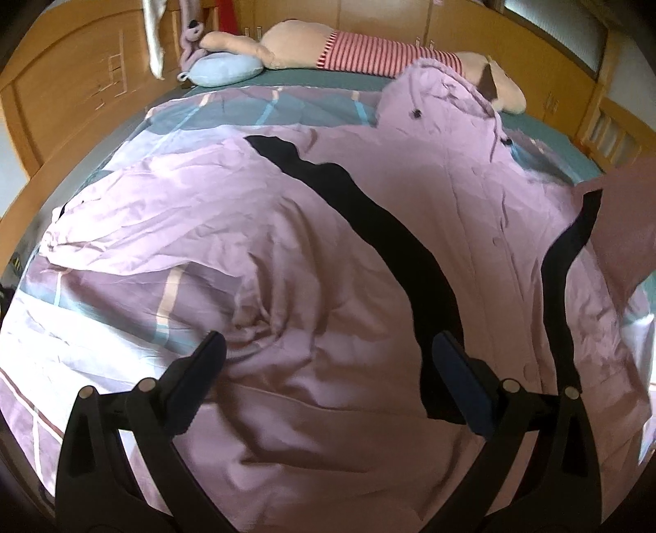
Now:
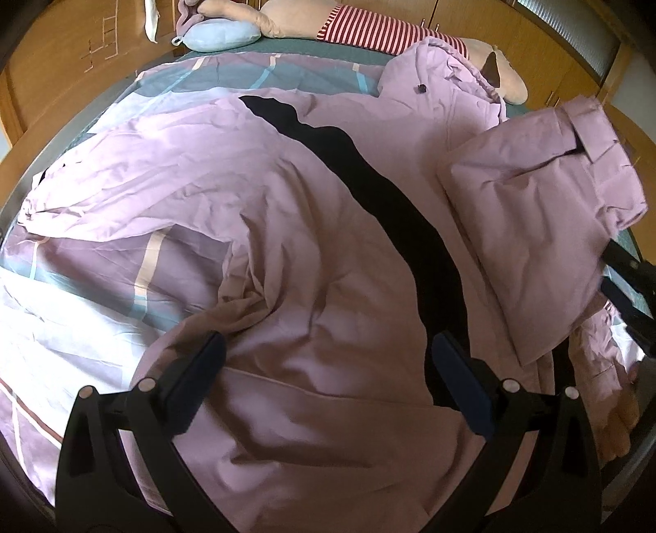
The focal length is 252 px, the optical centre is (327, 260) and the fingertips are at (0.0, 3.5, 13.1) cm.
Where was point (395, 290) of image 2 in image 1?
[392, 313]
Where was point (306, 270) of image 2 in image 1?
[308, 300]
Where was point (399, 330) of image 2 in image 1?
[394, 349]
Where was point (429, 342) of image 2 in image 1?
[424, 357]
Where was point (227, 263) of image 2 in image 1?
[239, 295]
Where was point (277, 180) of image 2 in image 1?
[279, 219]
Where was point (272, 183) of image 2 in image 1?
[276, 222]
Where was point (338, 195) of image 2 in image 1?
[337, 228]
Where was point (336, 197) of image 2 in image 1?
[335, 230]
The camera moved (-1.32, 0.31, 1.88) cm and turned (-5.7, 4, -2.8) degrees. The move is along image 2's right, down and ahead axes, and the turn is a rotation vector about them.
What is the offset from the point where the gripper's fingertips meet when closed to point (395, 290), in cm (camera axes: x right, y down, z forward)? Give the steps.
In image 1: (392, 313)
Lens distortion: small
Without the rotation = (392, 313) rotated by (5.7, -4, 2.8) degrees = (371, 289)
Shift in x = 371 - 395 = -24 px
Pixels from centre = 371 - 327 = 44 px
Depth = (focal length · move right - pixels from centre · move ahead) / shift = (252 · (-1.32) - 44 · 1.88) / (-24) = (-332.64 - 82.72) / (-24) = -415.36 / (-24) = 17.3 cm
Right of the camera = (x - centre x) · depth / focal length = (395 - 327) · 17.3 / 252 = 4.7 cm
Down from the camera = (y - centre y) · depth / focal length = (290 - 260) · 17.3 / 252 = 2.1 cm
From the fingertips = (right, down, depth) - fingertips = (4.7, 2.1, 17.3) - (0.0, 3.5, 13.1) = (4.7, -1.4, 4.2) cm
If I closed now, would that point be between the fingertips? no
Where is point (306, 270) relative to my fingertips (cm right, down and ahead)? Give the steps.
In image 1: (308, 300)
Lens distortion: small
Without the rotation = (308, 300) rotated by (5.7, -4, 2.8) degrees = (289, 273)
Shift in x = 289 - 306 = -17 px
Pixels from centre = 289 - 327 = -38 px
Depth = (focal length · move right - pixels from centre · move ahead) / shift = (252 · (-1.32) - (-38) · 1.88) / (-17) = (-332.64 - (-71.44)) / (-17) = -261.2 / (-17) = 15.4 cm
Right of the camera = (x - centre x) · depth / focal length = (306 - 327) · 15.4 / 252 = -1.3 cm
Down from the camera = (y - centre y) · depth / focal length = (270 - 260) · 15.4 / 252 = 0.6 cm
From the fingertips = (right, down, depth) - fingertips = (-1.3, 0.6, 15.4) - (0.0, 3.5, 13.1) = (-1.3, -2.9, 2.3) cm
If I closed now, would that point be between the fingertips? no
